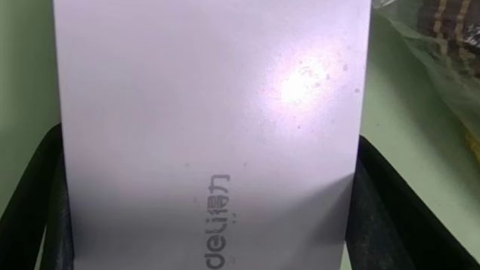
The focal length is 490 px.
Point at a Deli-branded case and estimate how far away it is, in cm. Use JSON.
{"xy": [207, 129], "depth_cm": 10.1}
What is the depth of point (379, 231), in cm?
9.7
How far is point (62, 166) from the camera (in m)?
0.109
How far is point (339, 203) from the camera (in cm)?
10.9
